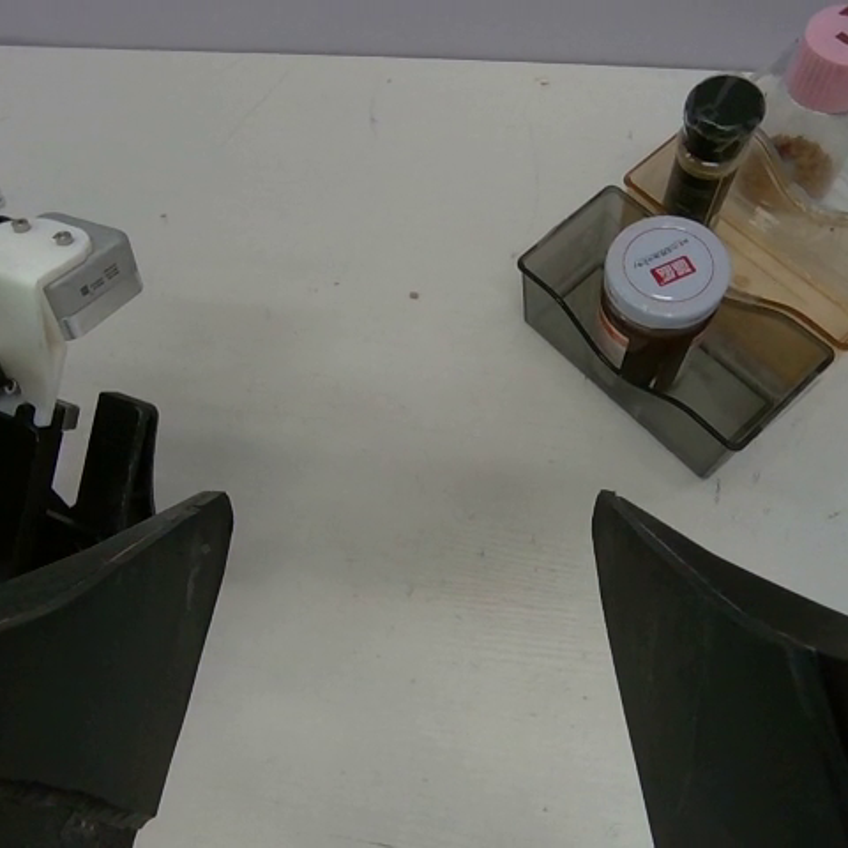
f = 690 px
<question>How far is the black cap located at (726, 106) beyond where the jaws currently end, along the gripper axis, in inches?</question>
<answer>11.3 inches</answer>
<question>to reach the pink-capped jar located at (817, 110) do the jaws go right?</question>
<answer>yes</answer>
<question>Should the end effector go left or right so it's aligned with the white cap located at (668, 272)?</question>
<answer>right</answer>
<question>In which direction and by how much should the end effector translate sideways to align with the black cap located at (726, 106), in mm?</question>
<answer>158 millimetres to the right</answer>
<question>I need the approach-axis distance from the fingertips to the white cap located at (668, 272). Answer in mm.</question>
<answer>199 millimetres</answer>
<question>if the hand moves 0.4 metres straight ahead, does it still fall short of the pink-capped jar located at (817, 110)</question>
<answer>no</answer>
